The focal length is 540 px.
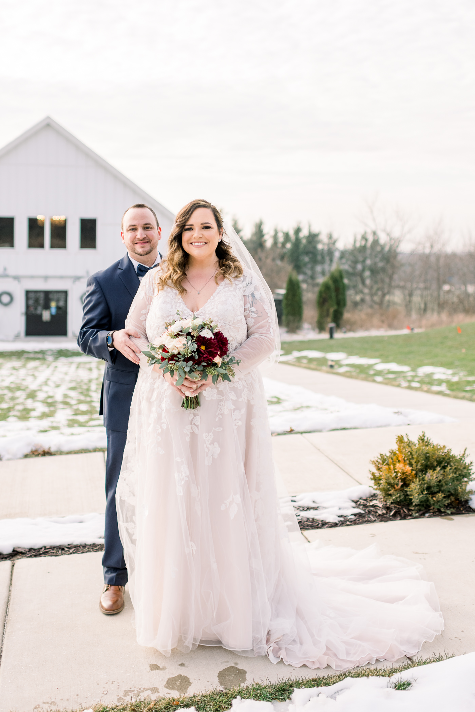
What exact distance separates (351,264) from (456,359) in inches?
1099

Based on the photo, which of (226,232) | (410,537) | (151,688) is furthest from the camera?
(410,537)

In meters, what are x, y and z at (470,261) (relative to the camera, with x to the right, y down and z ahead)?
(16.64, -6.74, 38.25)

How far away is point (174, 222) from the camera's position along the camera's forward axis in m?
2.93

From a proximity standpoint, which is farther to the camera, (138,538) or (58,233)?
(58,233)

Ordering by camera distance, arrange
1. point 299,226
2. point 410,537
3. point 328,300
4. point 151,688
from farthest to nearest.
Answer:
point 299,226 → point 328,300 → point 410,537 → point 151,688

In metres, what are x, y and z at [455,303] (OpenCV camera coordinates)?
(14.47, -3.46, 35.66)

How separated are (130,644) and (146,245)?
87.4 inches

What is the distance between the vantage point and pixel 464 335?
20.5 m

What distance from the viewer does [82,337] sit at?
3.23m

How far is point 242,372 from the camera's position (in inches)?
111

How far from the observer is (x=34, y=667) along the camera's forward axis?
2.55 meters

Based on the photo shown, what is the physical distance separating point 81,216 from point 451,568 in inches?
852

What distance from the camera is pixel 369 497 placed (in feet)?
15.7

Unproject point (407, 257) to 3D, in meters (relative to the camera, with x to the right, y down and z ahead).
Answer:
(13.41, -7.77, 42.25)

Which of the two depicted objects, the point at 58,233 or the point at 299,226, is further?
the point at 299,226

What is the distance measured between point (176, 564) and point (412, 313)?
1642 inches

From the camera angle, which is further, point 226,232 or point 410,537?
point 410,537

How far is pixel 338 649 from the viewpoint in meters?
2.63

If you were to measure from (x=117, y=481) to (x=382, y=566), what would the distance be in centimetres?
172

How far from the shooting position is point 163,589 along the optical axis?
268 centimetres

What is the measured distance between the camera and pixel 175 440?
2.73 m

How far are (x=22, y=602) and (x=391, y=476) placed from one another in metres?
2.89
